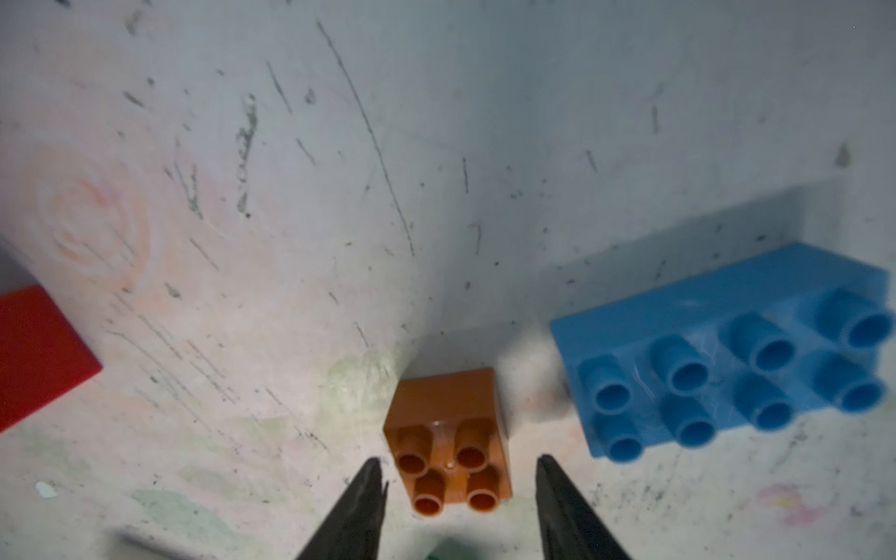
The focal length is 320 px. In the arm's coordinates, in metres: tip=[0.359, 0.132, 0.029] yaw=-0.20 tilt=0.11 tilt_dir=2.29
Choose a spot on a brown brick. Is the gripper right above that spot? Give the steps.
Brown brick: pixel (445, 402)
Spot straight below the gripper: (454, 468)
Offset right in the picture ≈ -0.003 m
Offset up in the picture ≈ 0.021 m
Picture right, in the arm's axes = (cos(yaw), sin(yaw)) = (cos(-0.20), sin(-0.20)) = (0.980, -0.199)
Picture up, in the arm's axes = (-sin(yaw), cos(yaw)) = (0.199, 0.980)
Move = offset right · picture right + offset up · picture up = -0.003 · (0.980, -0.199) + 0.021 · (0.199, 0.980) = (0.001, 0.021) m
New position = tip + move = (0.359, 0.132) + (0.001, 0.021) = (0.360, 0.153) m
Distance to move = √(0.001² + 0.021²) = 0.021 m
Lined up (within 0.02 m)? 0.021 ≥ 0.02, so no
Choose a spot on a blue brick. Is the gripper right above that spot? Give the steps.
Blue brick: pixel (728, 348)
Spot straight below the gripper: (454, 468)
Offset right in the picture ≈ 0.062 m
Offset up in the picture ≈ 0.044 m
Picture right, in the arm's axes = (cos(yaw), sin(yaw)) = (cos(-0.20), sin(-0.20)) = (0.980, -0.199)
Picture up, in the arm's axes = (-sin(yaw), cos(yaw)) = (0.199, 0.980)
Move = offset right · picture right + offset up · picture up = 0.062 · (0.980, -0.199) + 0.044 · (0.199, 0.980) = (0.070, 0.031) m
New position = tip + move = (0.359, 0.132) + (0.070, 0.031) = (0.429, 0.163) m
Distance to move = √(0.070² + 0.031²) = 0.077 m
Lined up (within 0.02 m)? 0.077 ≥ 0.02, so no
